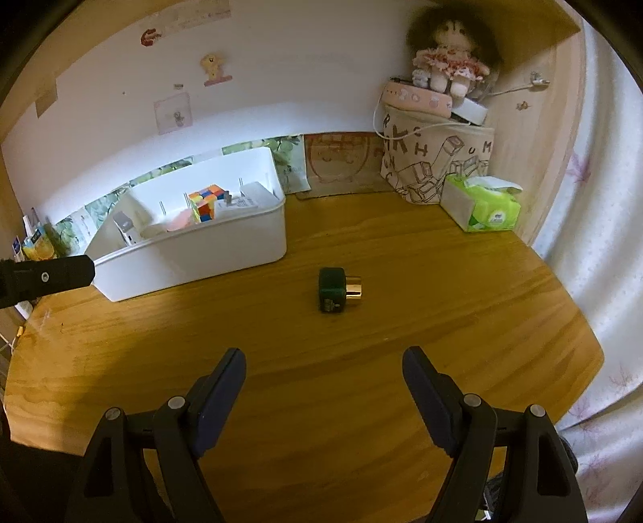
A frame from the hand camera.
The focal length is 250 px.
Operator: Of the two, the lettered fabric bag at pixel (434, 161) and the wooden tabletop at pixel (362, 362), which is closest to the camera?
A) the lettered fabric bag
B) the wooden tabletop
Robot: B
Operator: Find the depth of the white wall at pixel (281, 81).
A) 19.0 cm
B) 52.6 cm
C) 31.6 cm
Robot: C
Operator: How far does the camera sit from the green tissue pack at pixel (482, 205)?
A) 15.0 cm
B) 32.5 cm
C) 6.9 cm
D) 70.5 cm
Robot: B
